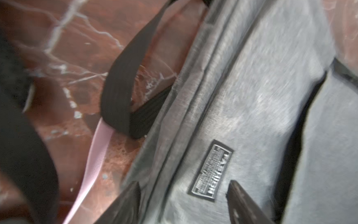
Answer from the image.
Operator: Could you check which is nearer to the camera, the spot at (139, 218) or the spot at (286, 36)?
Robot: It looks like the spot at (139, 218) is nearer.
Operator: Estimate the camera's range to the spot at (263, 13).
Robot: The camera is 115 mm from the spot at (263, 13).
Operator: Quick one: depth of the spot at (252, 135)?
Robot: Close to 129 mm.
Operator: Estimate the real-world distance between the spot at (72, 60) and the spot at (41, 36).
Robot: Close to 29 mm.
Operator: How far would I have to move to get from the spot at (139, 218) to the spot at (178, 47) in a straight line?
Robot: Just about 153 mm.
